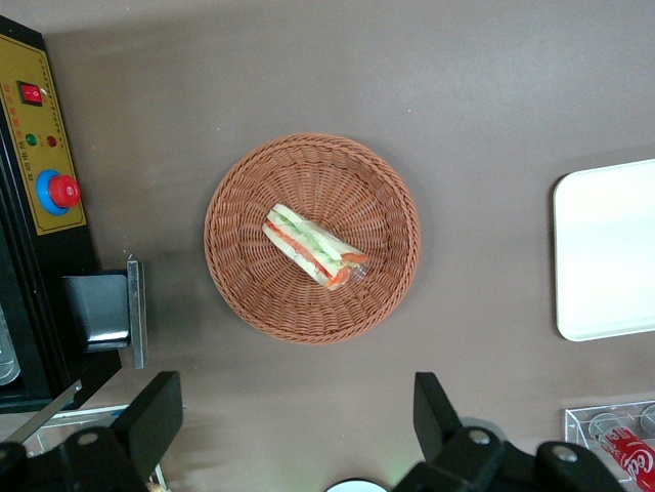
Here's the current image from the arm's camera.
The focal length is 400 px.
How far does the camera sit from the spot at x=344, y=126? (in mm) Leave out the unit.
554
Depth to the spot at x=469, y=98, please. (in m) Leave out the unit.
0.543
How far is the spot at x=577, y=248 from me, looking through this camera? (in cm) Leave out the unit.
58.9
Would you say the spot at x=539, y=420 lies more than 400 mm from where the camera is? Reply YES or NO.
YES.
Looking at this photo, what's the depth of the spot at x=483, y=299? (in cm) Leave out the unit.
61.4
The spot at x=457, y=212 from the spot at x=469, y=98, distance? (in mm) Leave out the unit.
157
